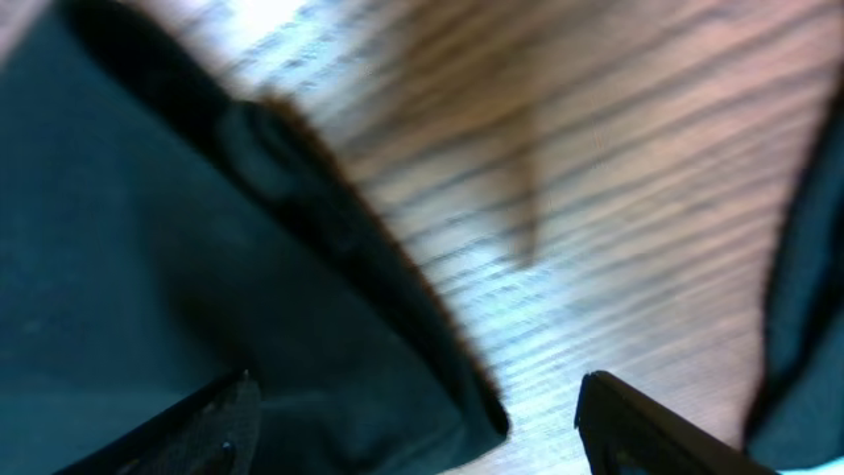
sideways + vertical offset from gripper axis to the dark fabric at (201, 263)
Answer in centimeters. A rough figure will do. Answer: 5cm to the left; 2cm up
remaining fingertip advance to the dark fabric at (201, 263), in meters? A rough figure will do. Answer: 0.02m
